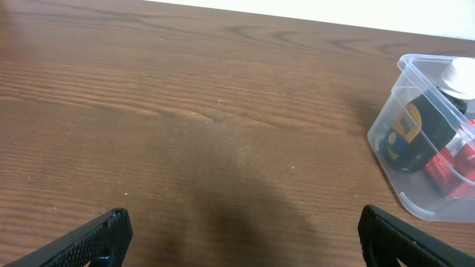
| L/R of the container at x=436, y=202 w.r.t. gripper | right |
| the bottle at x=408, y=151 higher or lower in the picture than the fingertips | higher |
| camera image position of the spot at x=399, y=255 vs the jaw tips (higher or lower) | lower |
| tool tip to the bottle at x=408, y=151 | 20.2cm |
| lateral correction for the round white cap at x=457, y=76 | 17.1cm to the right |
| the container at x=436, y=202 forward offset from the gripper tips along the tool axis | 8.4cm |
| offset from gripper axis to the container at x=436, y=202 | 16.5cm to the right, 6.7cm down |
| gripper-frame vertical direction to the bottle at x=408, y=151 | down |
